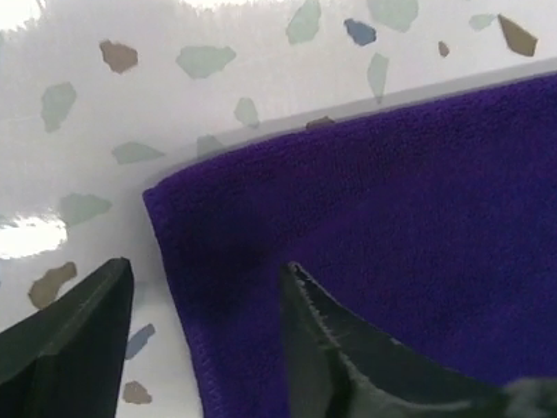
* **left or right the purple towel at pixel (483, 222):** right
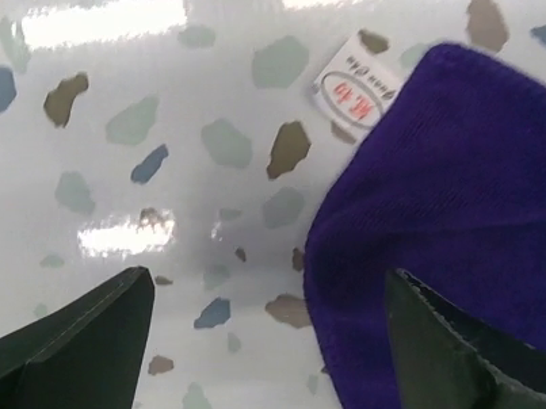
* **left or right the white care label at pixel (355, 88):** right
